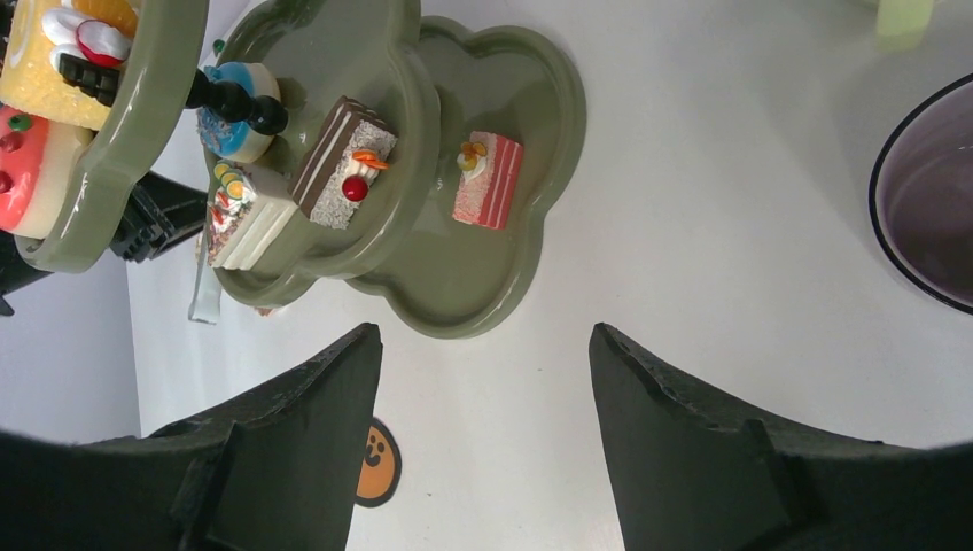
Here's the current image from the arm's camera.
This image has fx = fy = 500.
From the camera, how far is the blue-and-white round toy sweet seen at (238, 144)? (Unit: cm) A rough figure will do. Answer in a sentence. Relative to the camera, the blue-and-white round toy sweet seen at (238, 144) sits at a depth of 32 cm.
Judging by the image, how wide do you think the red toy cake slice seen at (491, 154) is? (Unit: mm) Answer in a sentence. The true width of the red toy cake slice seen at (491, 154) is 40 mm.
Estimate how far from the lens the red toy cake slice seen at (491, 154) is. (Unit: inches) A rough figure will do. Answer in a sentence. The red toy cake slice seen at (491, 154) sits 14 in from the camera.
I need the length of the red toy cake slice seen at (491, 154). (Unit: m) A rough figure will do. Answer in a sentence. End to end, the red toy cake slice seen at (491, 154) spans about 0.06 m.
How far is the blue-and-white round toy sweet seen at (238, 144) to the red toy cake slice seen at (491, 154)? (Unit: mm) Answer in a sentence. The red toy cake slice seen at (491, 154) lies at a distance from the blue-and-white round toy sweet seen at (238, 144) of about 166 mm.
